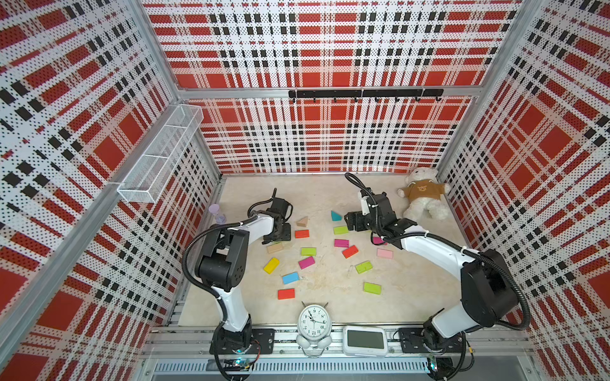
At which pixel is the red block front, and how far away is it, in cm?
(285, 294), 84.8 cm
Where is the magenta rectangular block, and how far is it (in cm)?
(304, 264), 91.9 cm
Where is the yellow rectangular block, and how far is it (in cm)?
(274, 263), 91.6 cm
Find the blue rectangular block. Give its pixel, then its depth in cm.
(293, 277), 88.4 cm
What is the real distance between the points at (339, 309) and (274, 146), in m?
0.786
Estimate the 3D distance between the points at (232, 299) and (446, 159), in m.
1.123
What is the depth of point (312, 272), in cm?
90.1
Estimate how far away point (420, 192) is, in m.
1.067
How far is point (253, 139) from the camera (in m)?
1.121
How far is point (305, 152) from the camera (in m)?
1.193
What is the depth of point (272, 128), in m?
1.071
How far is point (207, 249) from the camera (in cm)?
52.2
